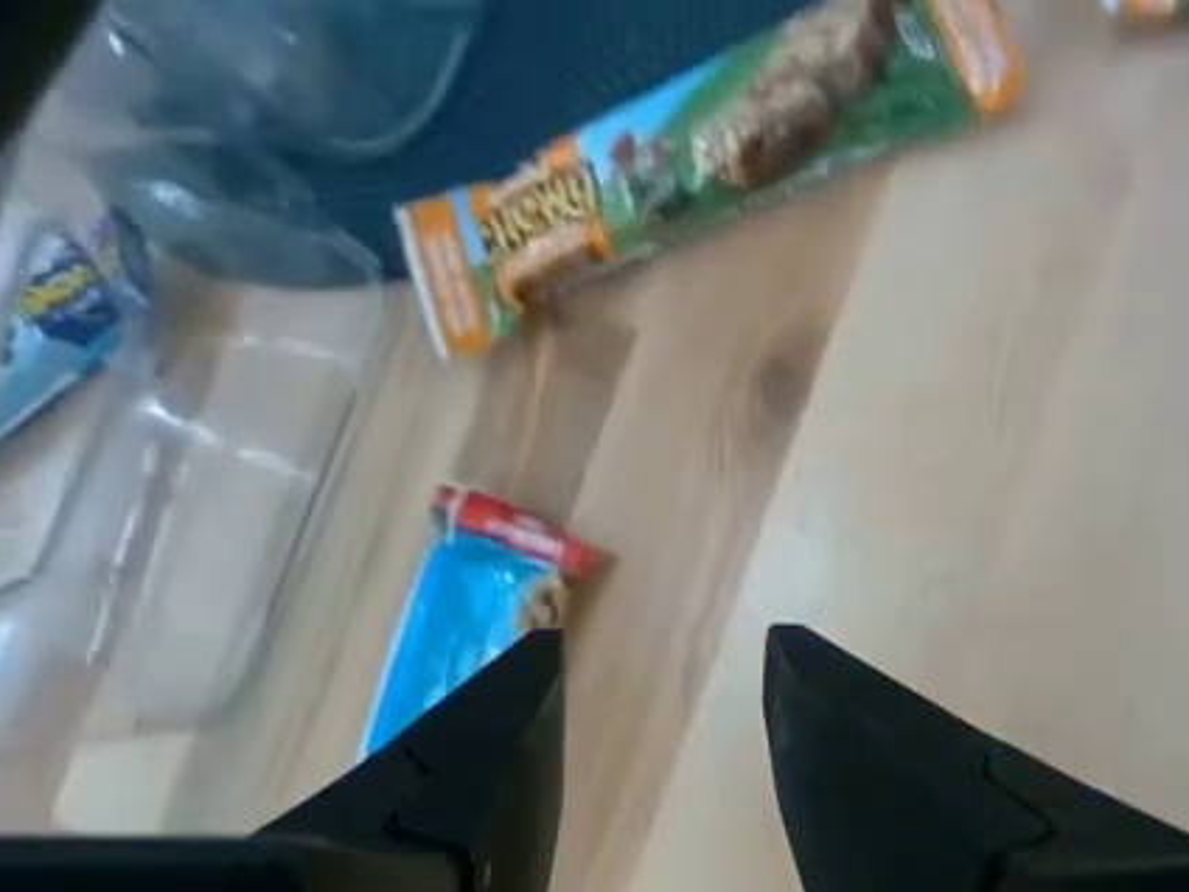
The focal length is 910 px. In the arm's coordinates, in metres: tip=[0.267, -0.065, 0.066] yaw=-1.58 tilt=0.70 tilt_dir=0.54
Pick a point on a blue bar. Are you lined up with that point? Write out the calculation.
Blue bar: at (464, 596)
Where the gripper would land, going straight down: (800, 696)
Offset right in the picture ≈ -0.068 m
Offset up in the picture ≈ 0.021 m
Picture right, in the arm's axes = (cos(yaw), sin(yaw)) = (cos(-1.58), sin(-1.58)) = (-0.009, -1.000)
Picture up, in the arm's axes = (-sin(yaw), cos(yaw)) = (1.000, -0.009)
Move = offset right × picture right + offset up × picture up = -0.068 × (-0.009, -1.000) + 0.021 × (1.000, -0.009) = (0.022, 0.068) m
Target = tip + move = (0.267, -0.065) + (0.022, 0.068) = (0.289, 0.003) m
Length of the move = √(0.022² + 0.068²) = 0.071 m
Lined up (within 0.02 m)? 0.071 ≥ 0.02, so no
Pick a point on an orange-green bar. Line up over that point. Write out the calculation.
Orange-green bar: at (708, 141)
Where the gripper would land, going straight down: (800, 696)
Offset right in the picture ≈ -0.009 m
Offset up in the picture ≈ 0.114 m
Picture right, in the arm's axes = (cos(yaw), sin(yaw)) = (cos(-1.58), sin(-1.58)) = (-0.009, -1.000)
Picture up, in the arm's axes = (-sin(yaw), cos(yaw)) = (1.000, -0.009)
Move = offset right × picture right + offset up × picture up = -0.009 × (-0.009, -1.000) + 0.114 × (1.000, -0.009) = (0.114, 0.008) m
Target = tip + move = (0.267, -0.065) + (0.114, 0.008) = (0.381, -0.057) m
Length of the move = √(0.114² + 0.008²) = 0.114 m
Lined up already (within 0.02 m)? 0.114 ≥ 0.02, so no
